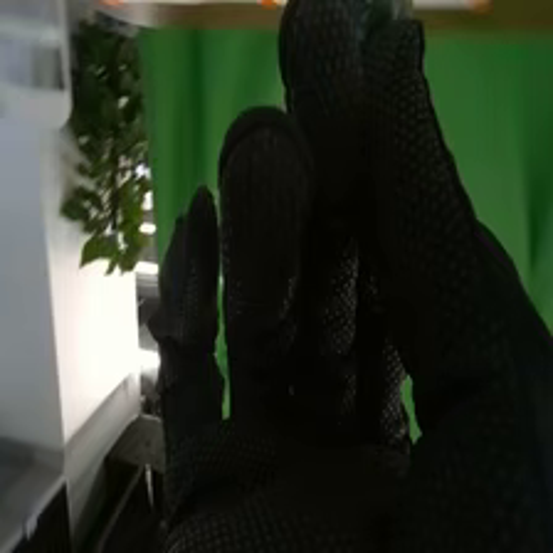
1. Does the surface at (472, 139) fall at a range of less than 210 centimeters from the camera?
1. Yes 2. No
1. Yes
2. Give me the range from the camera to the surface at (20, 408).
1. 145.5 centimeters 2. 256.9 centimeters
2. 256.9 centimeters
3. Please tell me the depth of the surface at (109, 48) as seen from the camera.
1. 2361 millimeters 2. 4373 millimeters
1. 2361 millimeters
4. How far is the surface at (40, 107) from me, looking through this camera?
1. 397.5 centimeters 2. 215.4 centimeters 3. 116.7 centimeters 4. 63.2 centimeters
2. 215.4 centimeters
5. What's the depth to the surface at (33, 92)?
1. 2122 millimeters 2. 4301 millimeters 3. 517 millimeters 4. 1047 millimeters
1. 2122 millimeters
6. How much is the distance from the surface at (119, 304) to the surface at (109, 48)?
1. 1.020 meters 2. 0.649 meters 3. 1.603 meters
3. 1.603 meters
